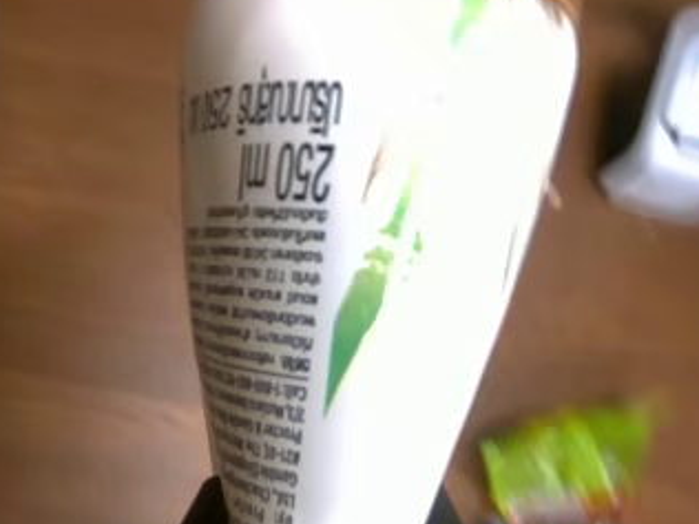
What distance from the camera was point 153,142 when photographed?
47.1 centimetres

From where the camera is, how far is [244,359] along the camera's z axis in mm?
72

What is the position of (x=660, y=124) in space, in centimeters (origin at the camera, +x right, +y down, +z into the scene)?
(22.0, -9.7, 52.2)

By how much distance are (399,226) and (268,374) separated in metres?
0.02

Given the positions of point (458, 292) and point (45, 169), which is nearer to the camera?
point (458, 292)

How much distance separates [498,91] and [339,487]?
4.2cm

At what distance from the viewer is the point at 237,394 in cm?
7.3

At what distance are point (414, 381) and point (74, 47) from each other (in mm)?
464

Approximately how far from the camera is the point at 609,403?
1.783 feet

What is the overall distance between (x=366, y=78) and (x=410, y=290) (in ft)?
0.07

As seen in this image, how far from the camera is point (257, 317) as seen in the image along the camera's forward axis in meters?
0.07

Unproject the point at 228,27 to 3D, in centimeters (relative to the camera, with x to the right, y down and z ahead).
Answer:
(-1.3, -2.4, 7.4)

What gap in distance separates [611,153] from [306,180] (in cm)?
56.6

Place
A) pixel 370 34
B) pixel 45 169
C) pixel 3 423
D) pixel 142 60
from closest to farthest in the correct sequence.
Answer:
pixel 370 34, pixel 3 423, pixel 45 169, pixel 142 60

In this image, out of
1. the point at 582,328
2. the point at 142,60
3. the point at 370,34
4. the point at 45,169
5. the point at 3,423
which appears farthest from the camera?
the point at 582,328

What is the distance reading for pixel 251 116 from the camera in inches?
2.83

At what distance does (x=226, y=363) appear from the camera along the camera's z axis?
7.4 cm

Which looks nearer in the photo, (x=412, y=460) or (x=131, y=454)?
(x=412, y=460)

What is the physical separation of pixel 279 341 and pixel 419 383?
0.047 feet

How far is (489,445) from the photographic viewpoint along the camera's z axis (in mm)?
474

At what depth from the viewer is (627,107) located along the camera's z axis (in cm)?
60.3

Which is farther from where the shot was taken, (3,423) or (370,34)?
(3,423)

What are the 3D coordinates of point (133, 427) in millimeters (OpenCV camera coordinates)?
(-132, 102, 433)
